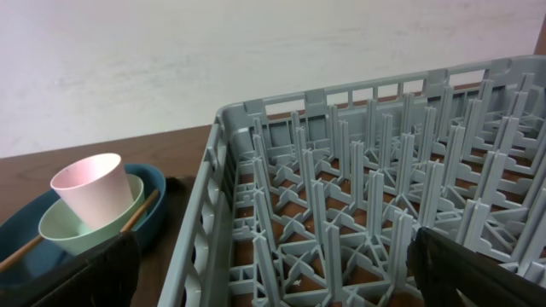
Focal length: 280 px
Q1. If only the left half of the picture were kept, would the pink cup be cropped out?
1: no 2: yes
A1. 1: no

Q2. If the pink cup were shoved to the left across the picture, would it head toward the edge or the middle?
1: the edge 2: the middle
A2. 1: the edge

